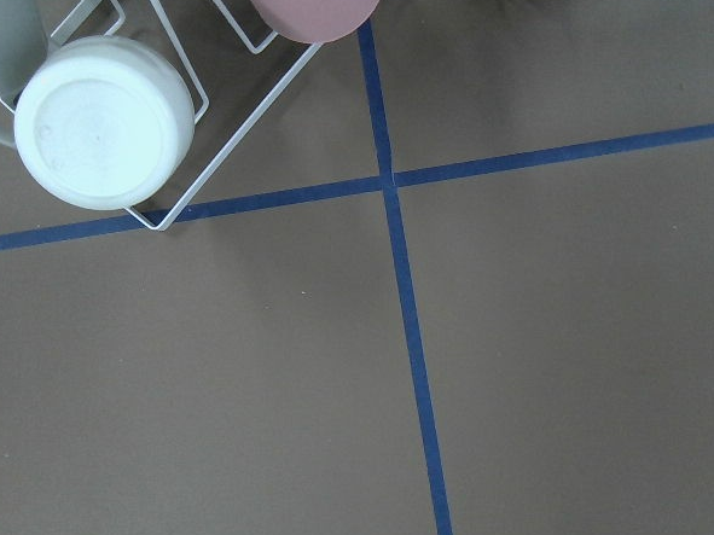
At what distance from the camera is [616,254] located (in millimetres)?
378

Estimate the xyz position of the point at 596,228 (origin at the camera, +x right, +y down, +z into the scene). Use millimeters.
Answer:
(160, -26, 377)

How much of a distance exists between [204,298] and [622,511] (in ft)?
1.035

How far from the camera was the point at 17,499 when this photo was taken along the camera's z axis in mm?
367

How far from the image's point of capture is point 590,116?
375 mm

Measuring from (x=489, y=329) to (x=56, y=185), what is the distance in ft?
0.889

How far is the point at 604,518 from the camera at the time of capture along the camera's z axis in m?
0.382

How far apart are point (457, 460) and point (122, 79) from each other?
11.98 inches

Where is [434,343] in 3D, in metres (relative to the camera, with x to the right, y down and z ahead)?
(0.051, 0.051, 0.375)

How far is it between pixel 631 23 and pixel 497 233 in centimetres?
16.6

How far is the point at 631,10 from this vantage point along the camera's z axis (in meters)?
0.374

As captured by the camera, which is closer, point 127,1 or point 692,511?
point 127,1

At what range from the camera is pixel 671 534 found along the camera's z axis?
15.12 inches

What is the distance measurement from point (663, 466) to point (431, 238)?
22.1 cm

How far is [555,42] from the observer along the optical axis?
1.223ft

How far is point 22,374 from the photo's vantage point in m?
0.365

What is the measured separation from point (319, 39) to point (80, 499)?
0.328m

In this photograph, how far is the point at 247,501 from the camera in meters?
0.372

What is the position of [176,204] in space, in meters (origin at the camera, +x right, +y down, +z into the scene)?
(-0.115, -0.040, 0.359)
